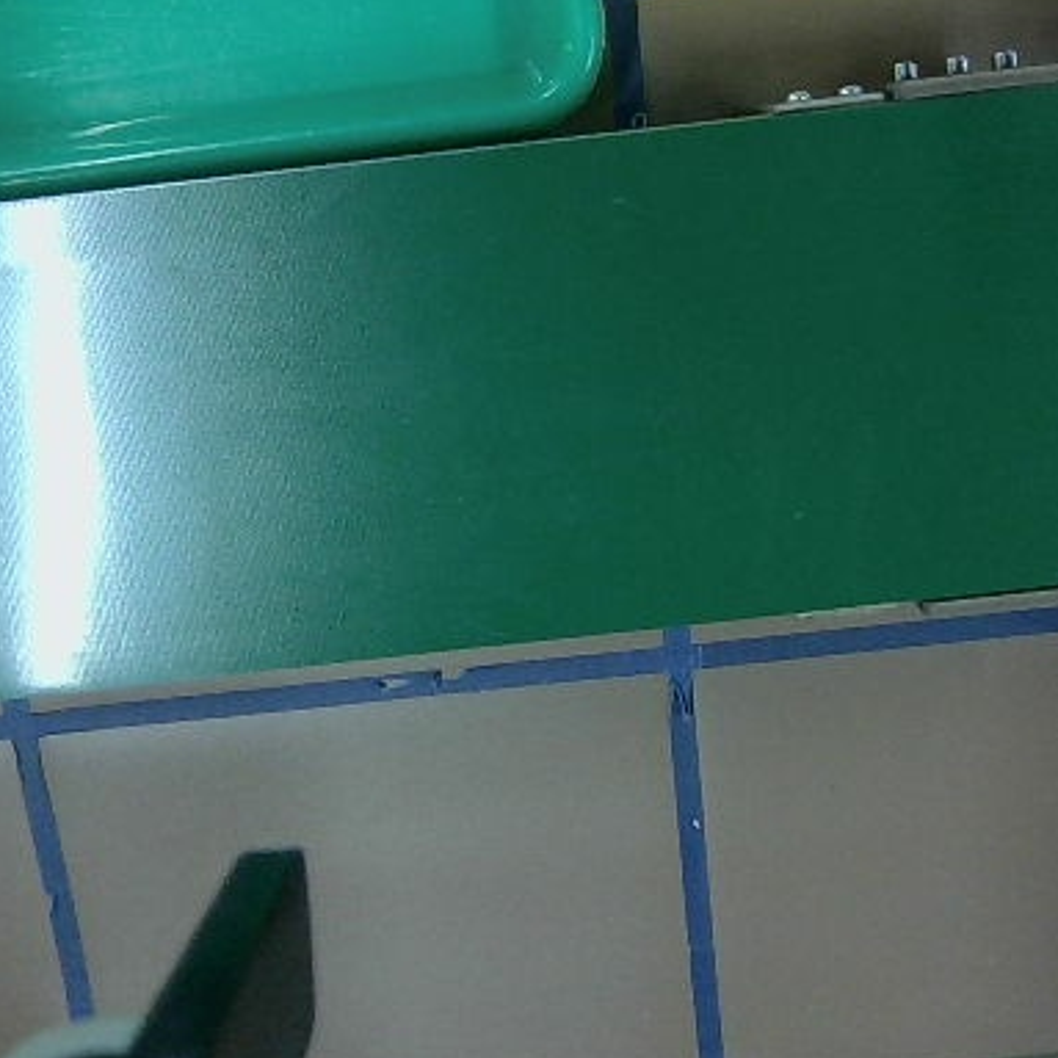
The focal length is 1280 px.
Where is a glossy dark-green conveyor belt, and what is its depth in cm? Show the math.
Location: (736, 368)
Edge pixels: (407, 157), (460, 646)
Apparent span = √((460 − 407)² + (646 − 157)²) = 492 px
Actual span ≈ 14.7 cm
Depth = focal length × actual span ÷ apparent span = 1280 × 14.7 ÷ 492 = 38.2 cm
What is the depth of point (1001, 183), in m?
0.36
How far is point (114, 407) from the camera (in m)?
0.38
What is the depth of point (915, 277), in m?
0.37
